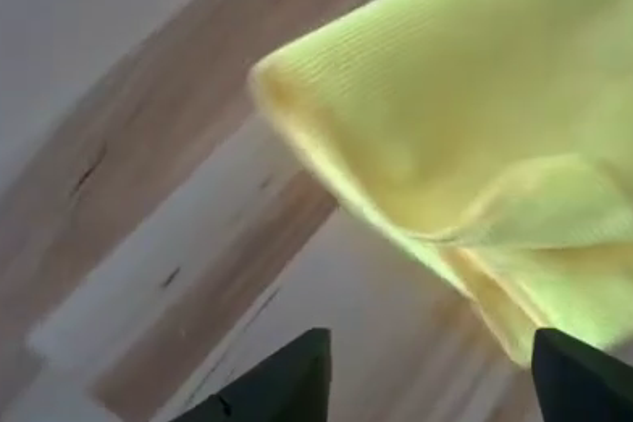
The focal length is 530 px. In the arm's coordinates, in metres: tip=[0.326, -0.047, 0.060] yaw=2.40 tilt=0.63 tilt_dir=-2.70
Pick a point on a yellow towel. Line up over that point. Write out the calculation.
Yellow towel: at (553, 118)
Spot straight below the gripper: (369, 366)
Error right in the image ≈ 0.068 m
Error up in the image ≈ 0.092 m
Image right, in the arm's axes = (cos(yaw), sin(yaw)) = (cos(2.40), sin(2.40)) = (-0.737, 0.675)
Image up, in the arm's axes = (-sin(yaw), cos(yaw)) = (-0.675, -0.737)
Move = error right · image right + error up · image up = 0.068 · (-0.737, 0.675) + 0.092 · (-0.675, -0.737) = (-0.112, -0.022) m
Target = tip + move = (0.326, -0.047) + (-0.112, -0.022) = (0.214, -0.069) m
Distance to move = √((-0.112)² + (-0.022)²) = 0.114 m
Already lined up (within 0.02 m)? 0.114 ≥ 0.02, so no
